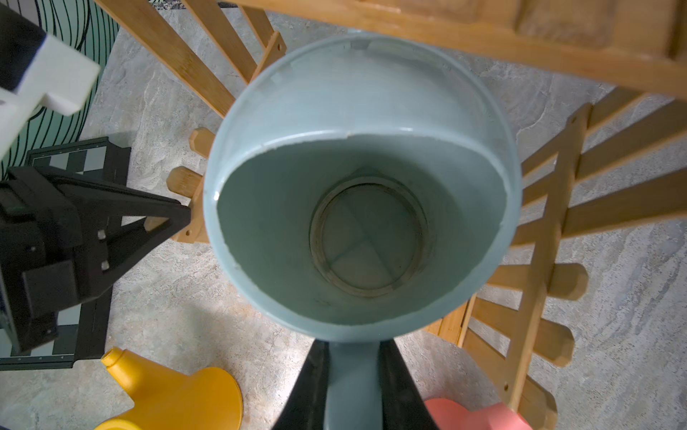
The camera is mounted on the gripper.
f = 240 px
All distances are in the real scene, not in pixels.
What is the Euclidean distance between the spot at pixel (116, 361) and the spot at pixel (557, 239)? Approx. 387 mm
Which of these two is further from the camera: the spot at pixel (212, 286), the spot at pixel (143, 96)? The spot at pixel (143, 96)
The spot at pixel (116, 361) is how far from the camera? Approx. 238 mm
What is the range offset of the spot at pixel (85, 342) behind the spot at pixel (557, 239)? Approx. 179 mm
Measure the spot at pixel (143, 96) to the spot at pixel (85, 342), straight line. Approx. 359 mm
